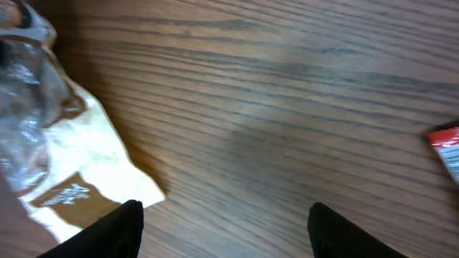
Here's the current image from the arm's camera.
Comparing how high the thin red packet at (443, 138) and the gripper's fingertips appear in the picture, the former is higher.
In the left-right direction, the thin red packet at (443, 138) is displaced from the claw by 13.0 centimetres right.
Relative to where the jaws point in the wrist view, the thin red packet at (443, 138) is 0.8 centimetres up.
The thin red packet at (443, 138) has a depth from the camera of 13.8 centimetres.
